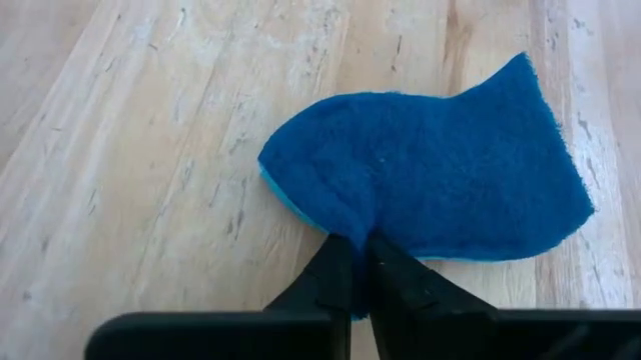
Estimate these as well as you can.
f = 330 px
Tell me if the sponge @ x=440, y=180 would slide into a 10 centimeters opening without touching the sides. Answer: yes
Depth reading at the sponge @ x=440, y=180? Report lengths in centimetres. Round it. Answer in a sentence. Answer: It's 11 centimeters away.
